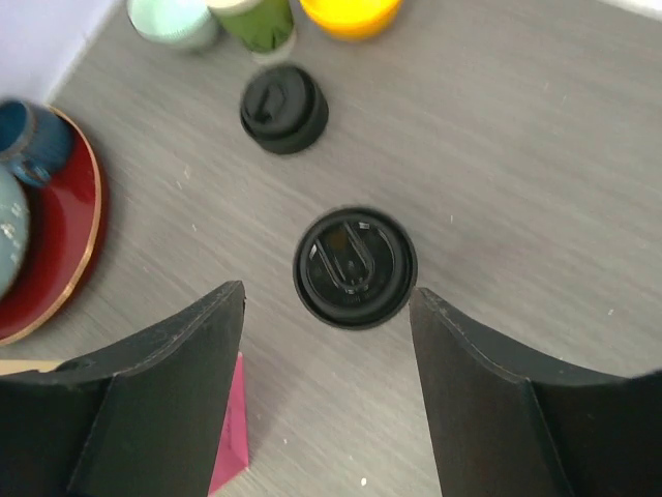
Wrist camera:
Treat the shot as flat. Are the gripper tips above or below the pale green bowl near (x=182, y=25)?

The gripper tips appear below the pale green bowl near (x=182, y=25) in the shot.

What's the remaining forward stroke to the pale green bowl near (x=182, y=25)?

39.9 centimetres more.

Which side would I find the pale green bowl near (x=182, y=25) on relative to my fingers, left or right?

Looks like left.

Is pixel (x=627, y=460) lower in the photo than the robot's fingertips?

Yes.

